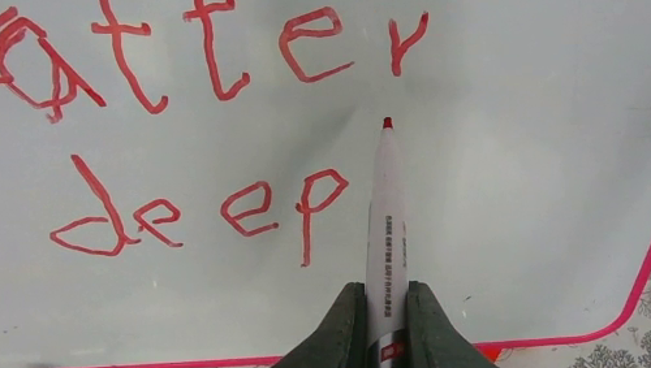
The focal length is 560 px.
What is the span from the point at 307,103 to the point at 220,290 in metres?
0.11

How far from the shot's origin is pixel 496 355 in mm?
313

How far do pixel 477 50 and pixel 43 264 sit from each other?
0.20 metres

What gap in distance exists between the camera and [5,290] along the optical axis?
26.6 centimetres

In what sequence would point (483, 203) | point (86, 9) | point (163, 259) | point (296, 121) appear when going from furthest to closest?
point (163, 259) → point (483, 203) → point (296, 121) → point (86, 9)

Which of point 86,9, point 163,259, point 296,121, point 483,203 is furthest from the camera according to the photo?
point 163,259

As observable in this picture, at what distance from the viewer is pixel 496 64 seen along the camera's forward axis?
0.19 meters

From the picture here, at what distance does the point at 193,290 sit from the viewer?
0.27 meters

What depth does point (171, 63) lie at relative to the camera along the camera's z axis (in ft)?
0.64

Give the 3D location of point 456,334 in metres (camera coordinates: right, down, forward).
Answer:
(0.025, 0.028, 0.102)

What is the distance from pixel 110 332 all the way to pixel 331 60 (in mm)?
183

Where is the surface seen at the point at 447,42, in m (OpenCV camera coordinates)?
(0.041, -0.047, 0.188)

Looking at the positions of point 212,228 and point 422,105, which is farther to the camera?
point 212,228

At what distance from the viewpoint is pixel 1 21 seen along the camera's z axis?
0.614ft

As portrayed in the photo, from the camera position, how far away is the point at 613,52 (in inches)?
7.40

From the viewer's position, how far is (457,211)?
23.3 cm

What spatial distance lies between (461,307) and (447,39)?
5.56 inches

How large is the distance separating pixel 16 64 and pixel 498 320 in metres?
0.23

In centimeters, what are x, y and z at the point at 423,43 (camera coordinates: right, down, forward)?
(3.3, -4.7, 18.9)

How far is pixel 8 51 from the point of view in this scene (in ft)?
0.63

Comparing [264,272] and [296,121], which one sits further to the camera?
[264,272]

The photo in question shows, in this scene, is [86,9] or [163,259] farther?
[163,259]

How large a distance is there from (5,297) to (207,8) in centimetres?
17.3
